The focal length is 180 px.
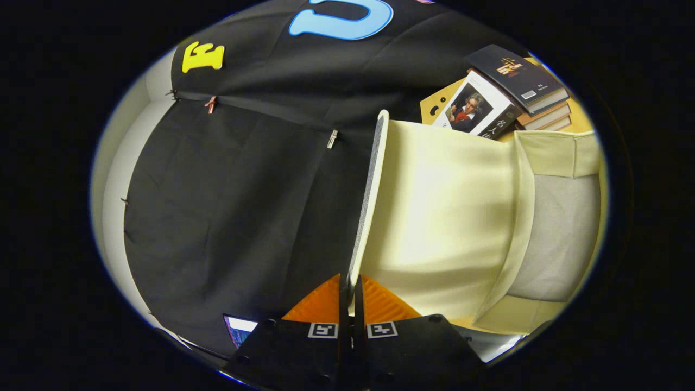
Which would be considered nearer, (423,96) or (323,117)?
(423,96)

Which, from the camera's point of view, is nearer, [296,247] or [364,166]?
[296,247]

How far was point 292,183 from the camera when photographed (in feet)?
2.370

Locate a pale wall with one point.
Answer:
(117,180)

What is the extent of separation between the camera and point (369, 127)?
786 millimetres

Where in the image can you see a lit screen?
[239, 327]

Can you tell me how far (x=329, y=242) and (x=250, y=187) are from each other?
43.5 cm

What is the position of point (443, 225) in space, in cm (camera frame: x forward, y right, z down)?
(17.3, 9.8, 2.9)

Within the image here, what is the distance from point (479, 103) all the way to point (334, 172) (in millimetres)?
648

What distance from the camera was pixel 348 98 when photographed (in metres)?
0.642

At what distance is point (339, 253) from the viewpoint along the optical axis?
0.735 m

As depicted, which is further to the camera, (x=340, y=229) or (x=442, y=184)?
(x=340, y=229)

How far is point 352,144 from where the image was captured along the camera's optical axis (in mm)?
831

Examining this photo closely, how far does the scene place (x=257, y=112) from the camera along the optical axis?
2.309 feet

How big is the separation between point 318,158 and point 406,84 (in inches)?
20.89

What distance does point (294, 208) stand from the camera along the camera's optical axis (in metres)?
0.709

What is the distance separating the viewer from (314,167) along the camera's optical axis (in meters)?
0.760

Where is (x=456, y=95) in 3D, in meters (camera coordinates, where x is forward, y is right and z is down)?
(0.321, 0.272, -0.321)

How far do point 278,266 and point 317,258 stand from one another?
174 mm
